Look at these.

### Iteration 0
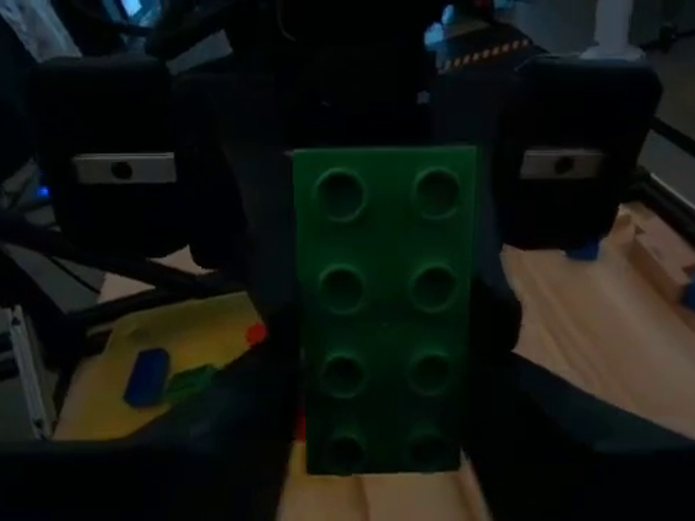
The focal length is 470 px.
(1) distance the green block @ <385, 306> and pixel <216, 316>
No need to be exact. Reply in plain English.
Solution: I'd say 0.48 metres.
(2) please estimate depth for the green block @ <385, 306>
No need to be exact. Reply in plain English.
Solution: Estimated at 0.09 metres.
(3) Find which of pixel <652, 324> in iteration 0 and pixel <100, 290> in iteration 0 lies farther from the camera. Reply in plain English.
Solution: That's pixel <100, 290> in iteration 0.
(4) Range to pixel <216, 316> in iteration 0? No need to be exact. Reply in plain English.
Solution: That's 0.54 metres.

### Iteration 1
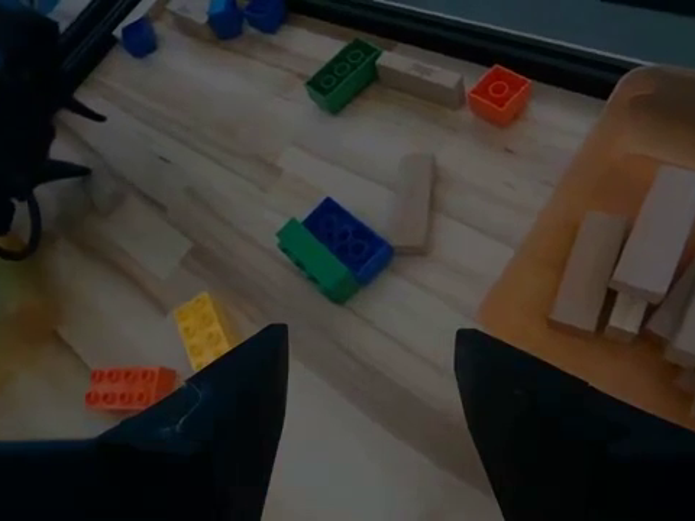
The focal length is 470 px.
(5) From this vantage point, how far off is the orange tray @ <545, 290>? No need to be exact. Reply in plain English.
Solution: About 0.30 metres.

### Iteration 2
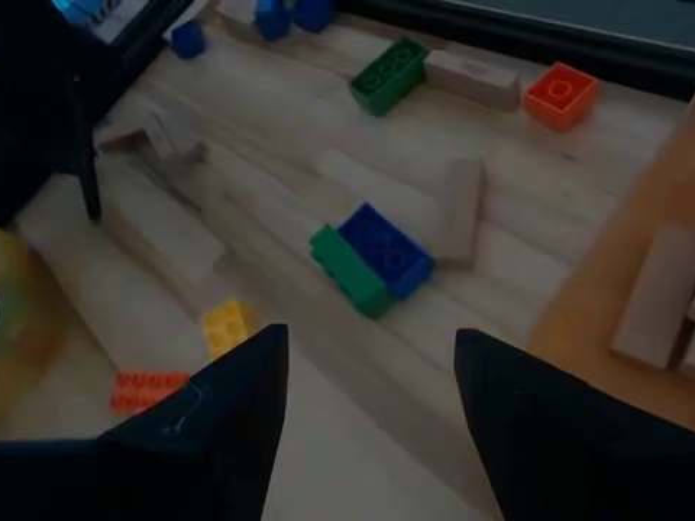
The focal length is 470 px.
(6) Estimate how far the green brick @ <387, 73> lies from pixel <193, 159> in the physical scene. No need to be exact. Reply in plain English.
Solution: Looks like 0.21 metres.

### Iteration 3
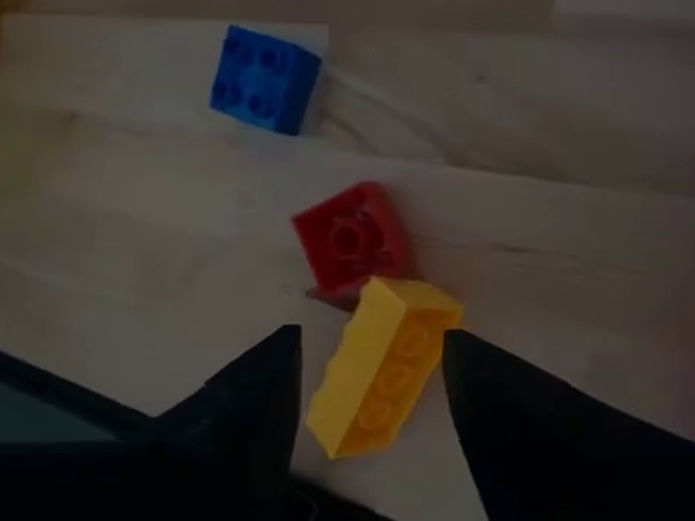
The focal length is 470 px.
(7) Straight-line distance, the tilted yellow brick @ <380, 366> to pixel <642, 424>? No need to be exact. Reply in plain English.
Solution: It comes to 0.10 metres.
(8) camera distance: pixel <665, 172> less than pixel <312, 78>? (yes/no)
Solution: Yes
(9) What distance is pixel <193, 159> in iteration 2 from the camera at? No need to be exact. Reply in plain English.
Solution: Roughly 0.46 metres from the viewpoint.
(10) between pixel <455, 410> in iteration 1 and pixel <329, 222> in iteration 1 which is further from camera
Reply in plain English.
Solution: Pixel <329, 222> in iteration 1 is the farther one.
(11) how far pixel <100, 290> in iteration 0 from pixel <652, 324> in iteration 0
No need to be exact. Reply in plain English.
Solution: It's about 0.68 metres.
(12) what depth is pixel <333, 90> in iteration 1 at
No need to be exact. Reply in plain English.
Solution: Depth: 0.40 metres.
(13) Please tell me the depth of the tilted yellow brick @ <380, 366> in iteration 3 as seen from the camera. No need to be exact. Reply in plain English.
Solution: I'd say 0.16 metres.
